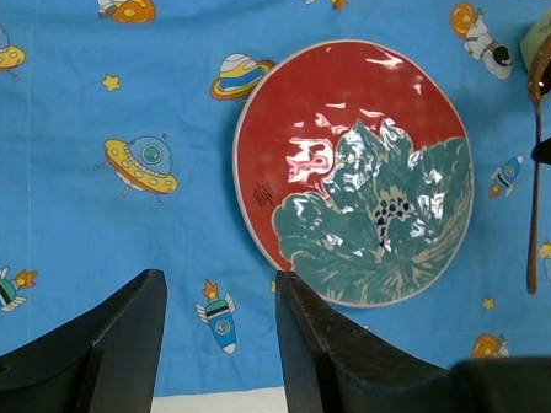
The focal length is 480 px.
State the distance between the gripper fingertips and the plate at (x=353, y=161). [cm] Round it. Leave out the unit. 28
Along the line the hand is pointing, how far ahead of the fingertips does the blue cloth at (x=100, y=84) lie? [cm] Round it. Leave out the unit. 22
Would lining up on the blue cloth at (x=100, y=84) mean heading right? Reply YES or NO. NO
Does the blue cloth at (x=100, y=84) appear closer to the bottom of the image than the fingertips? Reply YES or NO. NO
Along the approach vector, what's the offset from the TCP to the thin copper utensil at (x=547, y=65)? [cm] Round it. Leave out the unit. 28
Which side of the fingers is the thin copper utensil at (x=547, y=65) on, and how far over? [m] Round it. right by 0.28
